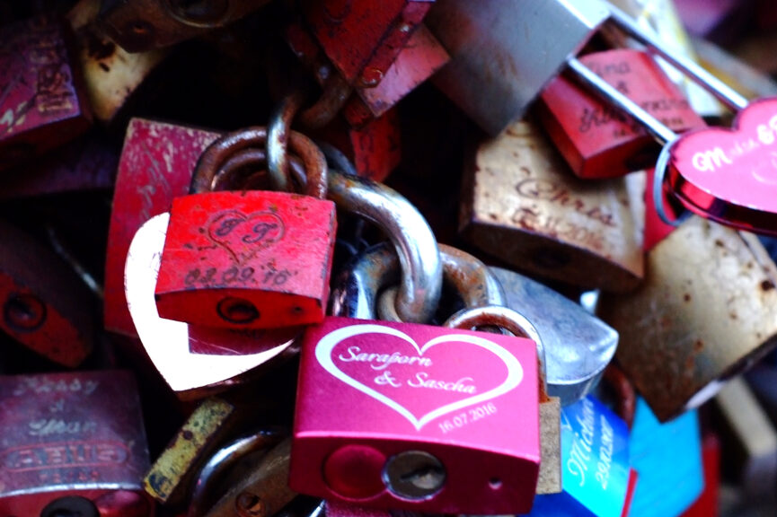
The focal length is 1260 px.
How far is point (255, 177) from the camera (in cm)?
23.5
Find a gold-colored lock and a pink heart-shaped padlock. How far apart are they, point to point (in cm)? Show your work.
Gold-colored lock: pixel (700, 315), depth ≈ 26.4 cm
Pink heart-shaped padlock: pixel (763, 170), depth ≈ 24.8 cm
Gap across the image ≈ 3.0 cm
Depth gap = 26.4 − 24.8 = 1.6 cm
Straight-line distance = √(gap across the image² + depth gap²) = √(3.0² + 1.6²) = 3.4 cm
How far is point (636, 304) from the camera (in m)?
0.272
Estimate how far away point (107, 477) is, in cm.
23.1
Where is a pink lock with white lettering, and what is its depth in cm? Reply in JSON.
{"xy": [417, 418], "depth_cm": 20.0}
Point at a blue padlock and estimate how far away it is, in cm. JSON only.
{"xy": [585, 478], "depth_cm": 23.0}
